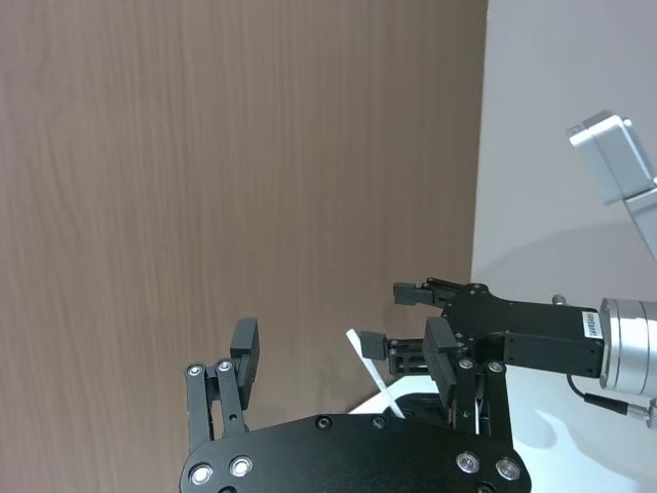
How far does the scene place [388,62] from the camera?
520 mm

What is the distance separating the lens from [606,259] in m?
0.644

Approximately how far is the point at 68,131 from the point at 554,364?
0.362 meters

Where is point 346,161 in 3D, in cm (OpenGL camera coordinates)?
(2.3, 10.6, -49.5)

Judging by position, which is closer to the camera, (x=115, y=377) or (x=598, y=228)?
(x=115, y=377)

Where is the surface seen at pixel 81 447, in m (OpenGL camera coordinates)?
(-0.198, -0.160, -0.321)

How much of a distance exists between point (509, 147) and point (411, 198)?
232 millimetres

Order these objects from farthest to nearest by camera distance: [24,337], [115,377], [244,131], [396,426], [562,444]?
[562,444] > [244,131] > [115,377] > [24,337] > [396,426]

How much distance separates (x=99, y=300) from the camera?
31.4 cm

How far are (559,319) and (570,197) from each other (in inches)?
18.93

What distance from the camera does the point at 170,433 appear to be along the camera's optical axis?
0.378 meters

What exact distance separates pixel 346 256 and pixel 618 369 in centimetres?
33.1

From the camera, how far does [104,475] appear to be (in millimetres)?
337

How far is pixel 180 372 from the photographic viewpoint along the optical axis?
0.376 m

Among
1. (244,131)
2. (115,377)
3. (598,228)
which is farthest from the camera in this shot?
(598,228)

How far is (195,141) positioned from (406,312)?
1.426ft

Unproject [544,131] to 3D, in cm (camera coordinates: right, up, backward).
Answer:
(35.6, 19.1, -65.8)

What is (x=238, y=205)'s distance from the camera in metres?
0.395

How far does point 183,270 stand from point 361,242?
253 millimetres

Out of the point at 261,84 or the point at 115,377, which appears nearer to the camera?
the point at 115,377

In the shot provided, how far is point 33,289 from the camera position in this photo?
0.281 meters

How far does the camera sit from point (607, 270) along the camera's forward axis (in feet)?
2.121

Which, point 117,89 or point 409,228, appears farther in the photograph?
point 409,228
